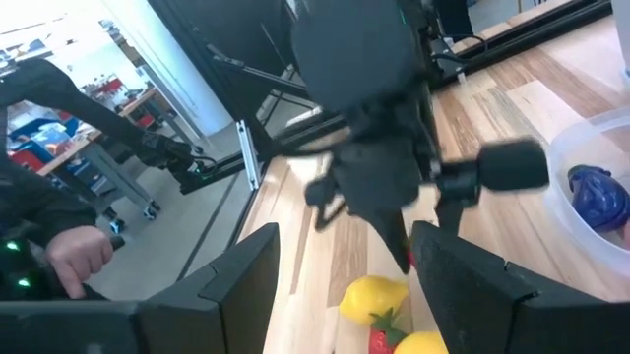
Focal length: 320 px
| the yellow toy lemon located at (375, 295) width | 4.9 cm |
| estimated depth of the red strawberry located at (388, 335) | 25.2 cm |
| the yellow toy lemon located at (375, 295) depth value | 27.7 cm |
